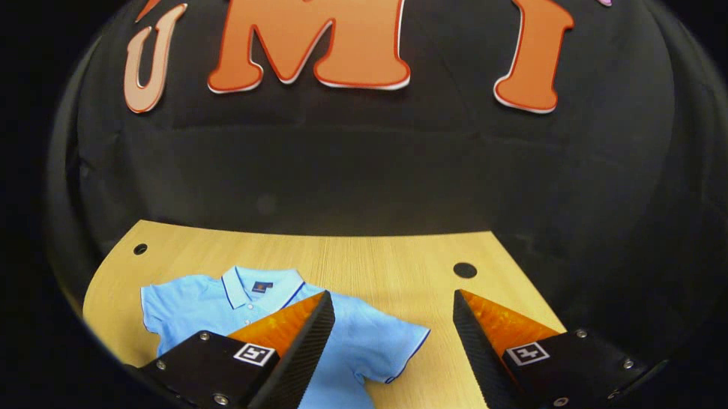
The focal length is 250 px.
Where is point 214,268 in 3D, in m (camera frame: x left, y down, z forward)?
(0.330, 0.160, 0.432)

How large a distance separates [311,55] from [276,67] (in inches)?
2.28

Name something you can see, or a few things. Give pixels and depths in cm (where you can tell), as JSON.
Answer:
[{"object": "wooden table", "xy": [375, 253], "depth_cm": 50.7}, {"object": "light blue polo shirt", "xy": [352, 350]}]

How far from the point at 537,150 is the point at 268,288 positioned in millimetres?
609

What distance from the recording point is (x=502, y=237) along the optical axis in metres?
0.572

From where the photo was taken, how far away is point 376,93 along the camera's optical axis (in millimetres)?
326

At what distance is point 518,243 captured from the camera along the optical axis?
23.12 inches

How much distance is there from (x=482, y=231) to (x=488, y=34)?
1.684 feet

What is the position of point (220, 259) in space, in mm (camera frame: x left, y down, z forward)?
(328, 143, 460)

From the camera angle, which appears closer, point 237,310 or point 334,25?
point 334,25

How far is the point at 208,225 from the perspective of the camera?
1.790ft

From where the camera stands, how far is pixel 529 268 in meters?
0.588

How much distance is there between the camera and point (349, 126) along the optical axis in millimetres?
366

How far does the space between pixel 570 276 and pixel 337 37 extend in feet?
2.860

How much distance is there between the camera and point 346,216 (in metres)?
0.516

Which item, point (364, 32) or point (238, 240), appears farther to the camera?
point (238, 240)

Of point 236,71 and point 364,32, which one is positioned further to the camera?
point 236,71

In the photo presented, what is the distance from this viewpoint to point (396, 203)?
48.8cm
